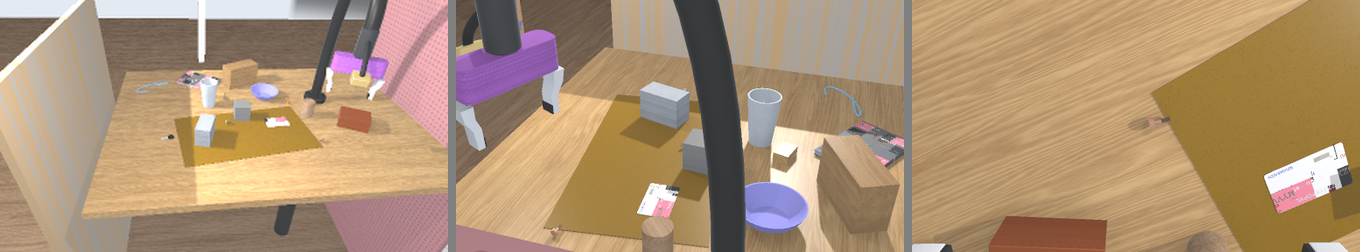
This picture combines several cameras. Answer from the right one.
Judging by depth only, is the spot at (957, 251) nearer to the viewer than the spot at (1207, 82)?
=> Nope.
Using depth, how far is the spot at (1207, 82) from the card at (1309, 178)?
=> Approximately 6.2 inches.
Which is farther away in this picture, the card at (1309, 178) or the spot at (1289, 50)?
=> The card at (1309, 178).
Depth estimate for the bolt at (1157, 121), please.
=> Approximately 11.1 inches.
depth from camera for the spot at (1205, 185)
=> Approximately 12.5 inches.
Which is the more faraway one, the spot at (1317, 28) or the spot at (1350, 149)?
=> The spot at (1350, 149).
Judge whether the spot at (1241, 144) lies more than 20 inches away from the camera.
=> Nope.
